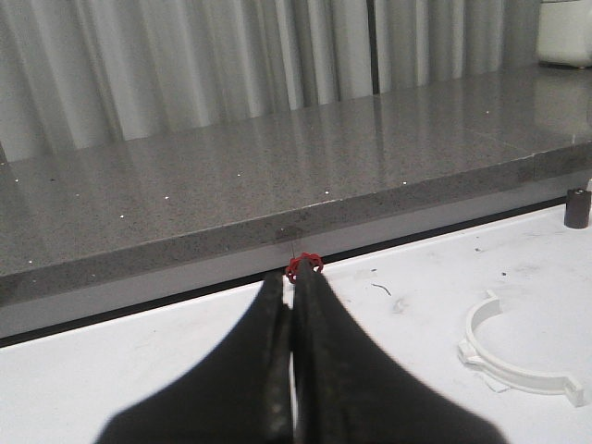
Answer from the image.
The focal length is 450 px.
<question>Depth estimate for the spot at (4, 47), please. [cm]</question>
<answer>101.4 cm</answer>
<question>Depth estimate for the spot at (320, 416), please. [cm]</question>
<answer>6.8 cm</answer>
<question>Depth estimate for the spot at (49, 111), please. [cm]</question>
<answer>109.0 cm</answer>
